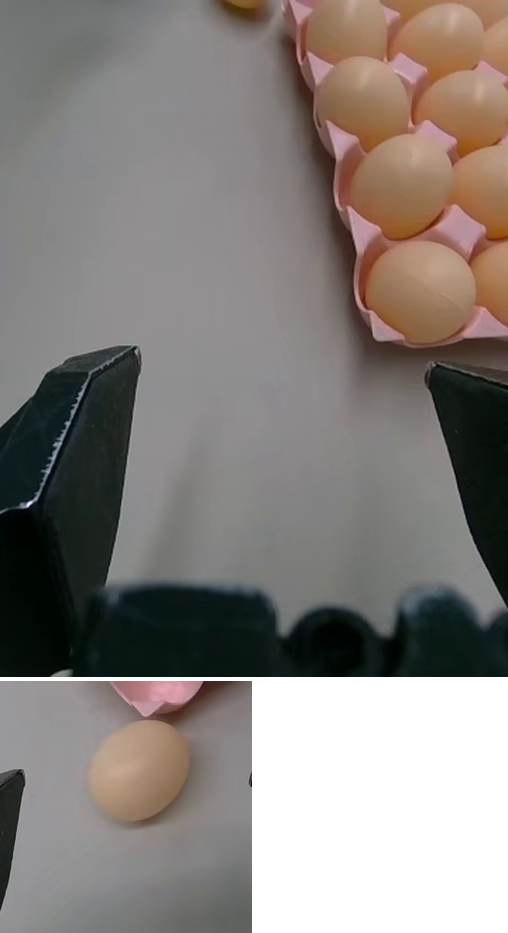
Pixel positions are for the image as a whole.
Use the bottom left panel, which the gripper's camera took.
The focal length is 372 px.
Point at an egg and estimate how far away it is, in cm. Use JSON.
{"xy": [139, 771], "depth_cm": 14.3}
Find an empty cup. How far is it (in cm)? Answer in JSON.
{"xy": [164, 687], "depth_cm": 19.3}
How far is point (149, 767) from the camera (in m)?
0.14
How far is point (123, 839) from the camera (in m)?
0.15
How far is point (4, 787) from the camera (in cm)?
8.4
